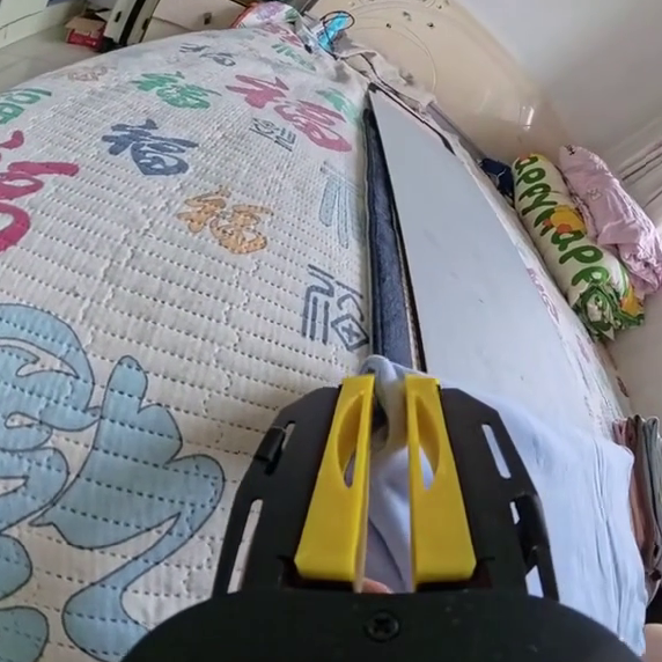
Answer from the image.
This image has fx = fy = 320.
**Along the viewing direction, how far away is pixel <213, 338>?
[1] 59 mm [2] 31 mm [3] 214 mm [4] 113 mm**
3

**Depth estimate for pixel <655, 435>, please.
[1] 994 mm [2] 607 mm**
2

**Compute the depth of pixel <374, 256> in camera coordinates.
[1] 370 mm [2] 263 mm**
1

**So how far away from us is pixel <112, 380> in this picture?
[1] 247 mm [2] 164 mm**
2

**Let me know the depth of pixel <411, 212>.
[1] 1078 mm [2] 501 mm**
2

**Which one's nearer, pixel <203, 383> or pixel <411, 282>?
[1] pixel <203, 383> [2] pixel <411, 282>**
1

